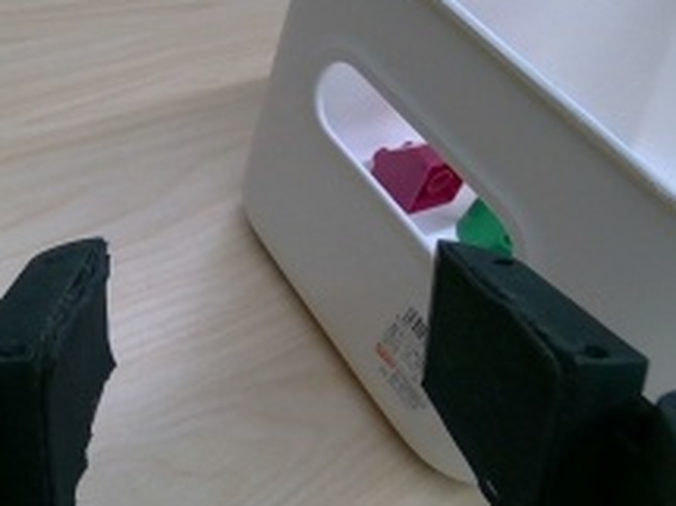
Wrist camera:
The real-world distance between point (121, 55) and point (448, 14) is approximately 231 mm.
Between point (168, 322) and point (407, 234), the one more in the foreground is point (407, 234).
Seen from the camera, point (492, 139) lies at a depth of 176 mm.
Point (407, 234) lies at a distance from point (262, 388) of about 89 mm.
